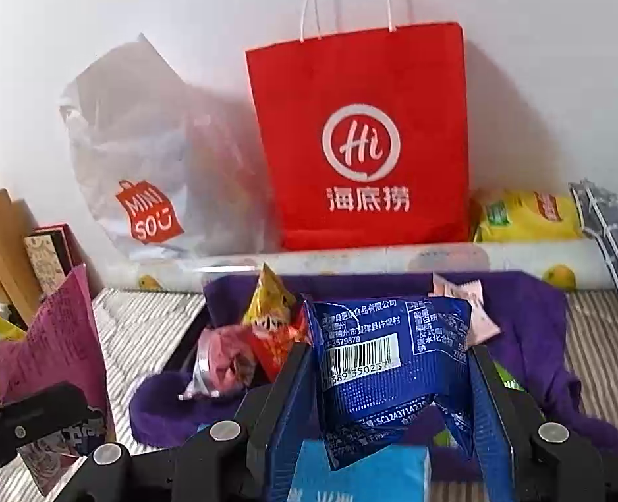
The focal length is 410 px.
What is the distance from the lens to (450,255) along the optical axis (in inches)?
15.62

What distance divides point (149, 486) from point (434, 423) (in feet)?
0.83

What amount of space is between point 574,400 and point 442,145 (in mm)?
269

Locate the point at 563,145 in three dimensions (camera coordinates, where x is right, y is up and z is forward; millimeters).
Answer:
(323, 140, 438)

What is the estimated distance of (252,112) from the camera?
1.754 ft

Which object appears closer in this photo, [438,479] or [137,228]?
[438,479]

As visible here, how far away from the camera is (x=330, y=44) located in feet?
1.19

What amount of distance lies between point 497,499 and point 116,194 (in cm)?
53.2

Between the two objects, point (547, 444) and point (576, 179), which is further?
point (576, 179)

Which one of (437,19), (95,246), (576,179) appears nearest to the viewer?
(437,19)

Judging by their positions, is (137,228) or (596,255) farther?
(137,228)

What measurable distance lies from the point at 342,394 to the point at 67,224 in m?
0.89

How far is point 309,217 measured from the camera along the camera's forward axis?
1.577 ft

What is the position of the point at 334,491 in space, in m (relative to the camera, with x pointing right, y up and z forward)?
(0.008, -0.129, 0.192)

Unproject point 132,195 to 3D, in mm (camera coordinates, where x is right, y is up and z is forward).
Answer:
(-229, 69, 485)

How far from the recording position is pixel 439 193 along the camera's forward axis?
0.41 metres

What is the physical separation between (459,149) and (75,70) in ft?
2.09

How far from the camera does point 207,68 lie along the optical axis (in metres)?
0.52

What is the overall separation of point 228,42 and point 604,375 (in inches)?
22.59

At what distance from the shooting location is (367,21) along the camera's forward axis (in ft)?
1.41

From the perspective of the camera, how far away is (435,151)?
1.270 ft

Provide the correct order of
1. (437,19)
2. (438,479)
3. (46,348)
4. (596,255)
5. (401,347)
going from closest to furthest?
(401,347), (46,348), (438,479), (596,255), (437,19)

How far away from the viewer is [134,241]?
526 millimetres
